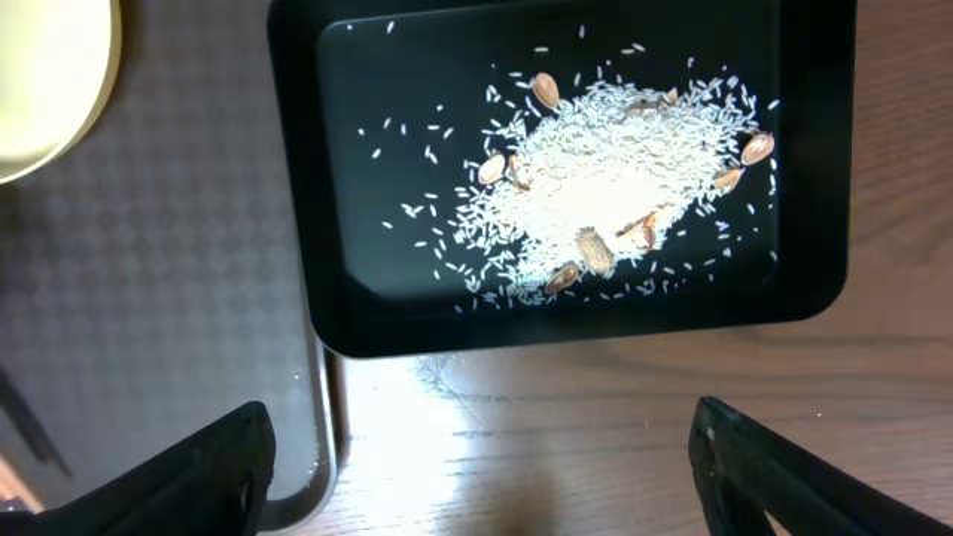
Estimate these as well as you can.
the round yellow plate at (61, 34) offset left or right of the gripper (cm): left 22.1
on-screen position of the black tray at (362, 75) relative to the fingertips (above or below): above
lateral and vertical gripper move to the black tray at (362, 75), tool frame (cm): left 6.1, up 5.7
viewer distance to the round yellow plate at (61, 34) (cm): 25.6
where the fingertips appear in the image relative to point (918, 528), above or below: above
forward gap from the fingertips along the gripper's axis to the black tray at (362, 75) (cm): 20.9
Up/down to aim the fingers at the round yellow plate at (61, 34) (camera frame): up
